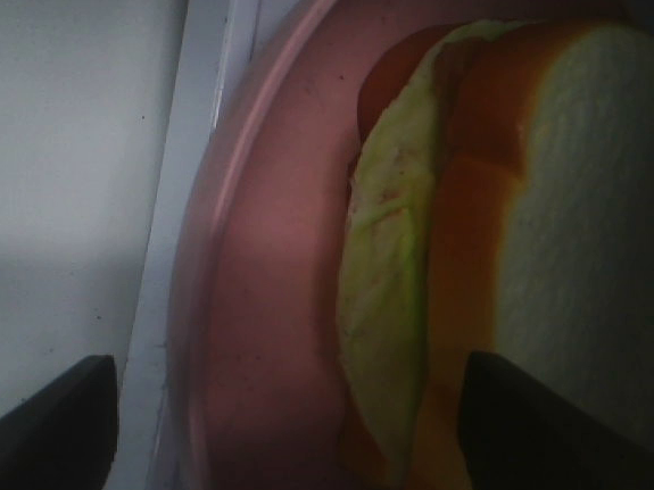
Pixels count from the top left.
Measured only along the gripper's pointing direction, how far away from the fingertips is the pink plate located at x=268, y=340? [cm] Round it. 4 cm.
